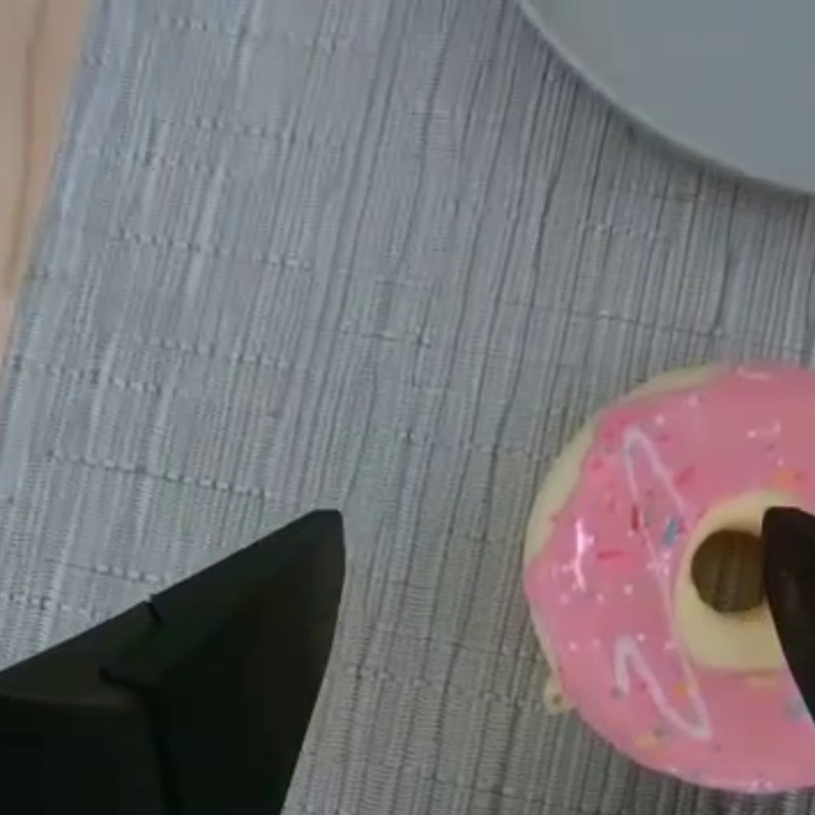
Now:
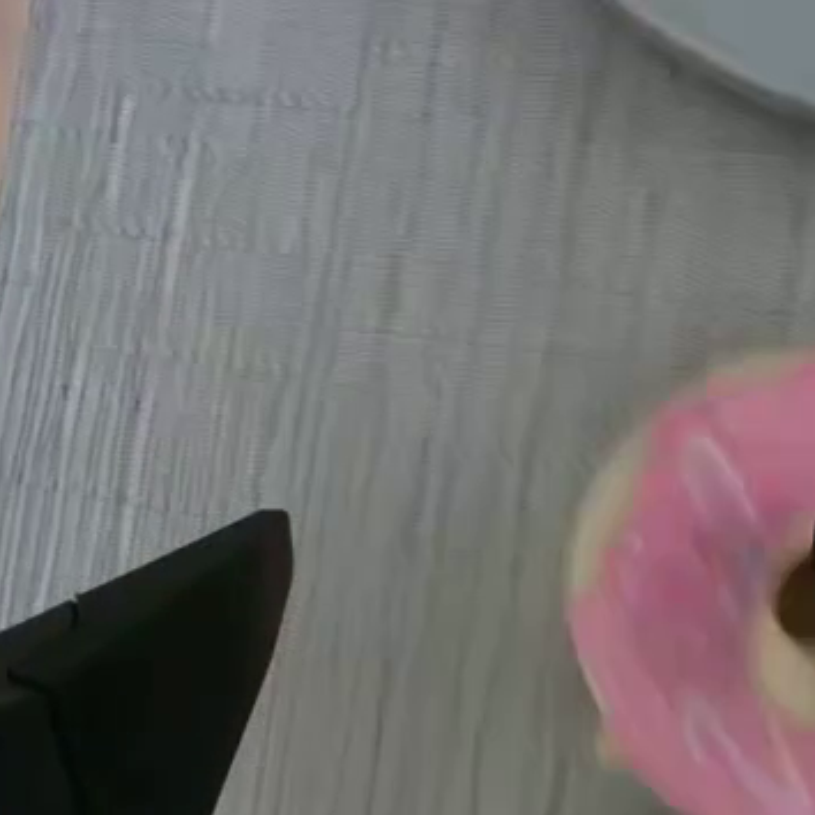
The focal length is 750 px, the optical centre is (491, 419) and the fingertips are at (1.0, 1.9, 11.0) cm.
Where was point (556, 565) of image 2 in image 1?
[516, 540]
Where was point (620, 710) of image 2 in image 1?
[563, 655]
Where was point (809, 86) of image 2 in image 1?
[738, 155]
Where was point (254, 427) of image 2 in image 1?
[262, 412]
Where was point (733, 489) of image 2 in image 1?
[662, 477]
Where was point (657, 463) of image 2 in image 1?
[602, 455]
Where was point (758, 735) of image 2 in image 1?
[674, 677]
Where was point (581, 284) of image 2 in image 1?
[545, 304]
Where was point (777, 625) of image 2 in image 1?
[690, 585]
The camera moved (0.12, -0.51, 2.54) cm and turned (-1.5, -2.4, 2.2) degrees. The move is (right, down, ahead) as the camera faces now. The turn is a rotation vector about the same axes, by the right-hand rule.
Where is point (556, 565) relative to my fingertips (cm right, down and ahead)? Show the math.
Match in image 1: (516, 540)
Lens distortion: small
Corrected for the turn = (516, 540) rotated by (1.5, 2.4, -2.2) degrees = (552, 519)
Parallax in y = 519 - 565 = -46 px
Pixels from centre = 519 - 419 = 100 px
Depth = (focal length * move down - pixels from centre * move ahead) / parallax = (750 * (-0.51) - 100 * 2.54) / (-46) = (-382.5 - 254) / (-46) = -636.5 / (-46) = 13.8 cm
Right of the camera = (x - centre x) * depth / focal length = (556 - 491) * 13.8 / 750 = 1.2 cm
Down from the camera = (y - centre y) * depth / focal length = (565 - 419) * 13.8 / 750 = 2.7 cm
From the fingertips = (right, down, depth) - fingertips = (1.2, 2.7, 13.8) - (1.0, 1.9, 11.0) = (0.2, 0.8, 2.8) cm
If I closed now, would that point be between the fingertips? no
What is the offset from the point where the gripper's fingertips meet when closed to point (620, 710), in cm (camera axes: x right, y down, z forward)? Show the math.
Match in image 1: (563, 655)
Lens distortion: small
Corrected for the turn = (563, 655) rotated by (1.5, 2.4, -2.2) degrees = (603, 631)
Parallax in y = 631 - 710 = -79 px
Pixels from centre = 631 - 419 = 212 px
Depth = (focal length * move down - pixels from centre * move ahead) / parallax = (750 * (-0.51) - 212 * 2.54) / (-79) = (-382.5 - 538.48) / (-79) = -920.98 / (-79) = 11.7 cm
Right of the camera = (x - centre x) * depth / focal length = (620 - 491) * 11.7 / 750 = 2.0 cm
Down from the camera = (y - centre y) * depth / focal length = (710 - 419) * 11.7 / 750 = 4.5 cm
From the fingertips = (right, down, depth) - fingertips = (2.0, 4.5, 11.7) - (1.0, 1.9, 11.0) = (1.0, 2.6, 0.7) cm
If I closed now, would that point be between the fingertips? no
